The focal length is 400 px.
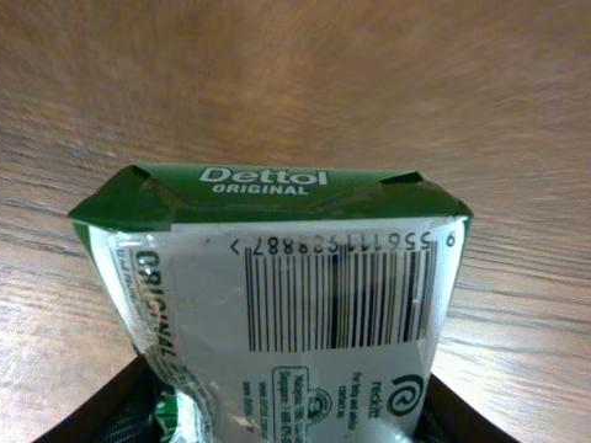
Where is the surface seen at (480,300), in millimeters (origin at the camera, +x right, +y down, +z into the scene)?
(63, 27, 138)

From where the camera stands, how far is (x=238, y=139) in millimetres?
117

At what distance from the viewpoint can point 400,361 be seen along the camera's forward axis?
0.065 m

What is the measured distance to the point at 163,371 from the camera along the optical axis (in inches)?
2.66

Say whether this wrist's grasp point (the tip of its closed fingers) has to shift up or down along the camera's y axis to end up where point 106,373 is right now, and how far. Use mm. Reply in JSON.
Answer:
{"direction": "down", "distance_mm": 19}

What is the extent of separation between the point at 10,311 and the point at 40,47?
0.083 meters

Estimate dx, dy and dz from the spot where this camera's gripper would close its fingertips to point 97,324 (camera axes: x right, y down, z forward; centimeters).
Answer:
(-6.1, 0.0, 3.5)

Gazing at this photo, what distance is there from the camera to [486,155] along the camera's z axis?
4.88 inches

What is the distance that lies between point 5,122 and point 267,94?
7.6 cm

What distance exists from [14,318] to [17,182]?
46 mm

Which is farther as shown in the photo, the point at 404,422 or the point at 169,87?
the point at 169,87

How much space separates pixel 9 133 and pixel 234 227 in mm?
95

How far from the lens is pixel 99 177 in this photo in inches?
4.58

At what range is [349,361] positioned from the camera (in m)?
0.064

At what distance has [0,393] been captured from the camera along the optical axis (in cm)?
13.4

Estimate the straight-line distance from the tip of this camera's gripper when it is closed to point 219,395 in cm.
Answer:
3.0

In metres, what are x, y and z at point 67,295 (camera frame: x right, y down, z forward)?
(-0.074, 0.024, 0.126)

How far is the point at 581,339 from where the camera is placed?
0.145 m

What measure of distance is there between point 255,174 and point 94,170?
0.070 metres

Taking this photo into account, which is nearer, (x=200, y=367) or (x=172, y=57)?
(x=200, y=367)

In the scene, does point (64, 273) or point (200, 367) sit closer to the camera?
point (200, 367)

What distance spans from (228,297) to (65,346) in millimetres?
103

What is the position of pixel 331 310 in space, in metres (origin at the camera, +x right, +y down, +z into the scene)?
(0.005, 0.013, 0.061)

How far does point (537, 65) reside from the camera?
118 mm

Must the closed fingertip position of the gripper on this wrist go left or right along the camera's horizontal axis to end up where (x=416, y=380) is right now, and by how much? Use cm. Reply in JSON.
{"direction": "right", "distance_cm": 2.5}
